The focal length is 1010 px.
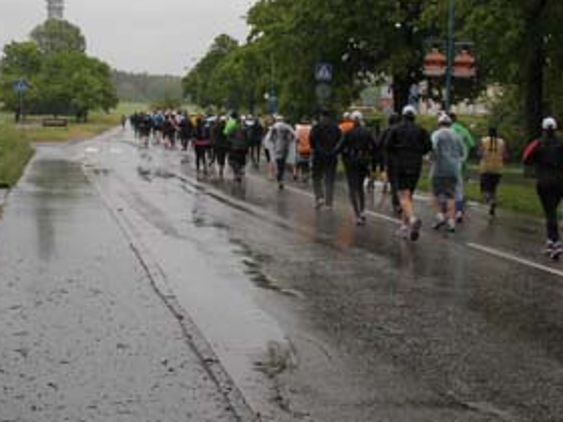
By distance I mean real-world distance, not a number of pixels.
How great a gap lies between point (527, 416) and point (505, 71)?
2497cm

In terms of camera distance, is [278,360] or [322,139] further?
[322,139]

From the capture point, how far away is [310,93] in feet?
134

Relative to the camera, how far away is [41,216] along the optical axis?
16.0 metres

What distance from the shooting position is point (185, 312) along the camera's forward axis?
836 cm

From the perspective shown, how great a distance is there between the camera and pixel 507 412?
583cm

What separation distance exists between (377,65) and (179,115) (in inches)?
838

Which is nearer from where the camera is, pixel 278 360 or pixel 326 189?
pixel 278 360

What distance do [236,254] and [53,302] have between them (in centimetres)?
408

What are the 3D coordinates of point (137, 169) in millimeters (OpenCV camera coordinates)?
(-4534, -1298, 31435)

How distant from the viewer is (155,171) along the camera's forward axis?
30622mm

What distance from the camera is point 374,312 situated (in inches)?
346

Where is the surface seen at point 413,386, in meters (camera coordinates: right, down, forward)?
(0.79, 1.06, 6.33)

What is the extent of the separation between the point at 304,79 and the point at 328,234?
25845mm

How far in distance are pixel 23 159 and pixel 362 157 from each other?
60.9 feet

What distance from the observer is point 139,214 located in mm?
17126

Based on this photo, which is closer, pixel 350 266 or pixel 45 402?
pixel 45 402

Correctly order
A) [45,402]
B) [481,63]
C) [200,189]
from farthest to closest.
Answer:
[481,63]
[200,189]
[45,402]

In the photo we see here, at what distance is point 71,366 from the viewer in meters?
6.36

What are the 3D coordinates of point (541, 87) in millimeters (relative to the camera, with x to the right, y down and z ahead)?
(7672, -3698, 30444)

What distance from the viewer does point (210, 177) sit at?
2804cm

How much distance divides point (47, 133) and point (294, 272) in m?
65.4

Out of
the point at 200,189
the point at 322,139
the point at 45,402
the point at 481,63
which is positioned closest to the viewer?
the point at 45,402
